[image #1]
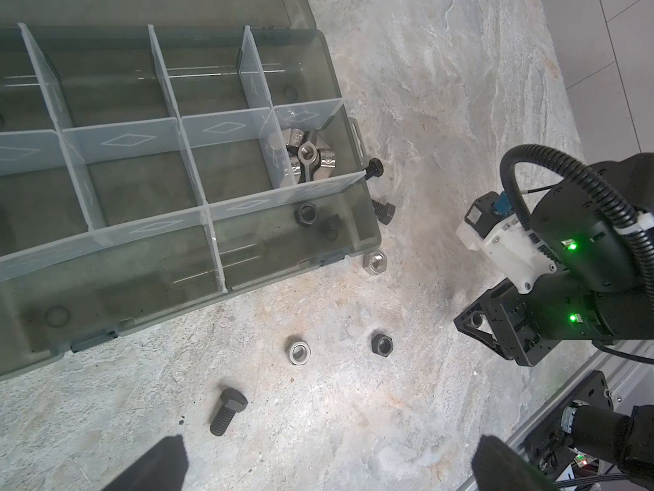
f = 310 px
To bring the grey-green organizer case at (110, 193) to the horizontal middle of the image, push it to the right.
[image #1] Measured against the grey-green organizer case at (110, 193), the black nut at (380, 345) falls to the right in the image.
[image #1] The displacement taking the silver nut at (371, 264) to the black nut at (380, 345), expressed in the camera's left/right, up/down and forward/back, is 0.011 m right, 0.084 m down and 0.006 m forward.
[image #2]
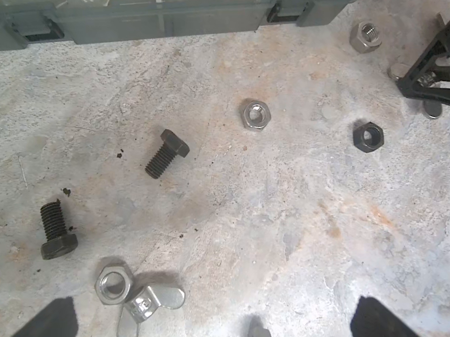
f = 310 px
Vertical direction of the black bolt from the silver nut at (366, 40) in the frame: down
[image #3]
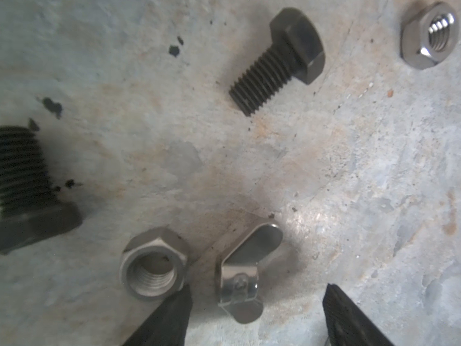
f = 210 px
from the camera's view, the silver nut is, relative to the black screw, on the right.
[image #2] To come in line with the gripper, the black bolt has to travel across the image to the right.
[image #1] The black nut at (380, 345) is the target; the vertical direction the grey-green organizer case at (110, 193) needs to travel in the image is down.
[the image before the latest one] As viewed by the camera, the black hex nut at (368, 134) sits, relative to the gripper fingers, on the right.
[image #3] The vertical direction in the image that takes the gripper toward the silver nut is up.
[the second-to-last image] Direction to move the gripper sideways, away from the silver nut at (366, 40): left.
